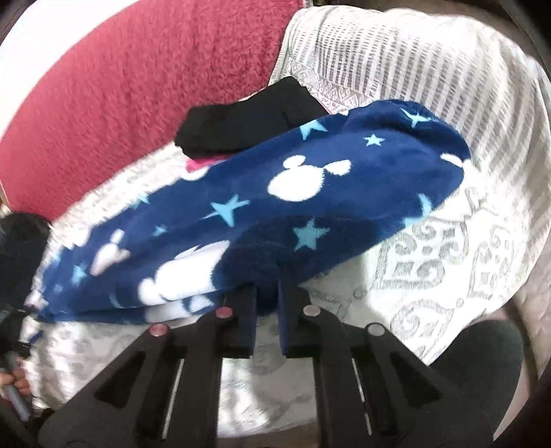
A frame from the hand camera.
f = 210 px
camera-to-spot at pixel (434, 258) distance (metres)	0.138
the spot at pixel (310, 372) z distance from camera (metres)	0.117
measured distance the spot at pixel (310, 372) to the spot at pixel (240, 217) (metres)	0.154
measured depth of the spot at pixel (406, 93) (metres)	0.245
the spot at pixel (246, 49) depth from viewpoint (metres)	0.377
lens-to-spot at pixel (240, 217) distance (metres)	0.210
